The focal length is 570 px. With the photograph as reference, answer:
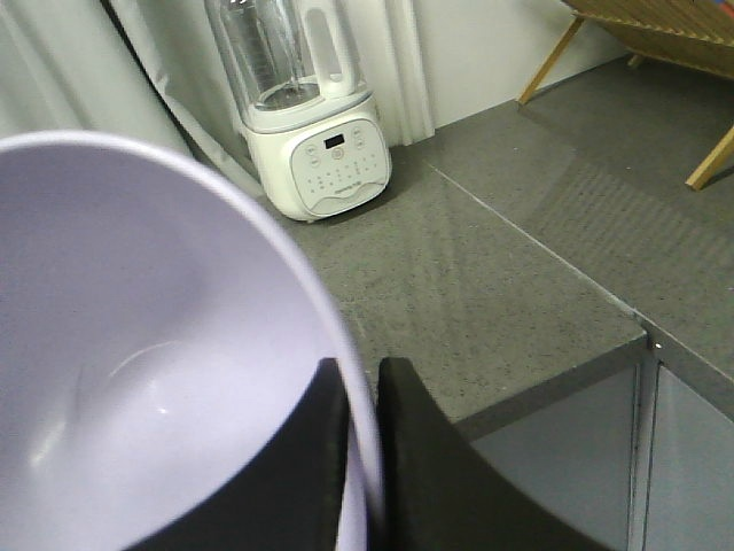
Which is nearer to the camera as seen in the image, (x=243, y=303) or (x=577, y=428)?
(x=243, y=303)

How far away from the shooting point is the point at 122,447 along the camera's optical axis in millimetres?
156

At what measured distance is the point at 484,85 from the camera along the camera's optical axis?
110.7 cm

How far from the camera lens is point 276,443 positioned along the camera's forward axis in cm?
8.2

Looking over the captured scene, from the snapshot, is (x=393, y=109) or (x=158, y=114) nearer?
(x=158, y=114)

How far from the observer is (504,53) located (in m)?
1.09

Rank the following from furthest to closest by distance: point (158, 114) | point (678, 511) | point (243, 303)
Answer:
1. point (158, 114)
2. point (678, 511)
3. point (243, 303)

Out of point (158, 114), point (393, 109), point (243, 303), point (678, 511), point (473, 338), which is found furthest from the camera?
point (393, 109)

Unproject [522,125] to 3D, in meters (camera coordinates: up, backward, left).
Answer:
(0.240, -1.029, -0.282)

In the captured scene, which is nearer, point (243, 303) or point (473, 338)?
point (243, 303)

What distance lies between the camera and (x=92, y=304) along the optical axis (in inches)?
6.15

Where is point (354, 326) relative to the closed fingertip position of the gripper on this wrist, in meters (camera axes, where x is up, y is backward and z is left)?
(-0.051, -0.540, 0.014)

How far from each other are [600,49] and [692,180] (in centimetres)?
53.9

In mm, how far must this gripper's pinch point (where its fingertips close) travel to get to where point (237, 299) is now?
50

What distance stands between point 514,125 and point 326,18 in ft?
1.39

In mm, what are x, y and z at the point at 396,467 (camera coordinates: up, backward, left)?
(-28, -75, -4)

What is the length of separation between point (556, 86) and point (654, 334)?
72.1cm

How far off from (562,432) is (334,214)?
17.40 inches

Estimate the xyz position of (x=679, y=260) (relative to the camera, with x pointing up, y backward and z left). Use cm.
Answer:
(-0.3, -63.1, -34.6)

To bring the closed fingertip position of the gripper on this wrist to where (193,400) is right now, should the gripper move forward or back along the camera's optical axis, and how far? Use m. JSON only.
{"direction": "forward", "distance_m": 0.038}

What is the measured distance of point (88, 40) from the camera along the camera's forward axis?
2.820 feet

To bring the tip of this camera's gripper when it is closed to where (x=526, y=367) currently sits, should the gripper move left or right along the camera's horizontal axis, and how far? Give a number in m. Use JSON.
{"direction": "right", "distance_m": 0.156}

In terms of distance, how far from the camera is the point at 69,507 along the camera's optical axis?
150 mm

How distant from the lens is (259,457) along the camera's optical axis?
0.256 feet

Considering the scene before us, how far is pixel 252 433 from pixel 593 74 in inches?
46.84

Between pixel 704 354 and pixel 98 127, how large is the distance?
911mm

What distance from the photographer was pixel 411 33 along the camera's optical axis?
98.4 cm
